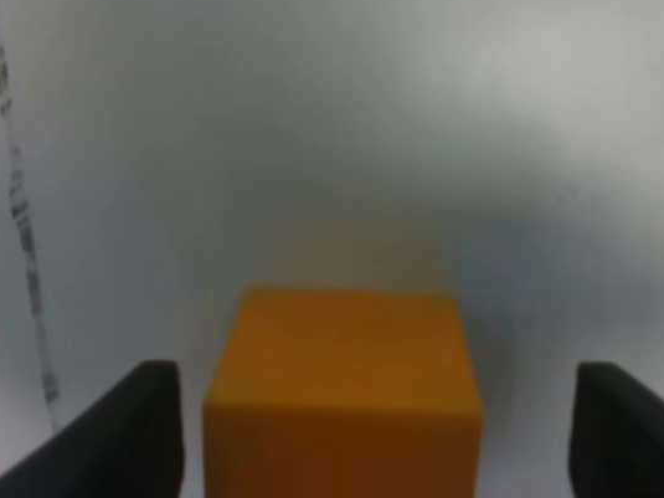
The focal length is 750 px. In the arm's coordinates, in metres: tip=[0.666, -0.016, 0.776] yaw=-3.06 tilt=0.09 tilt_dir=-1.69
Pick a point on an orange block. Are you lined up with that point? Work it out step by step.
Orange block: pixel (343, 393)
Spot straight below the gripper: (379, 388)
Offset right in the picture ~ -0.006 m
Offset up in the picture ~ 0.011 m
Picture right, in the arm's axes = (cos(yaw), sin(yaw)) = (cos(-3.06), sin(-3.06)) = (-0.997, -0.082)
Picture up, in the arm's axes = (-sin(yaw), cos(yaw)) = (0.082, -0.997)
Move = offset right * picture right + offset up * picture up = -0.006 * (-0.997, -0.082) + 0.011 * (0.082, -0.997) = (0.007, -0.010) m
Target = tip + move = (0.666, -0.016) + (0.007, -0.010) = (0.673, -0.026) m
Length of the move = sqrt(0.007**2 + (-0.010)**2) = 0.012 m
Lined up (within 0.02 m)? 0.012 < 0.02, so yes
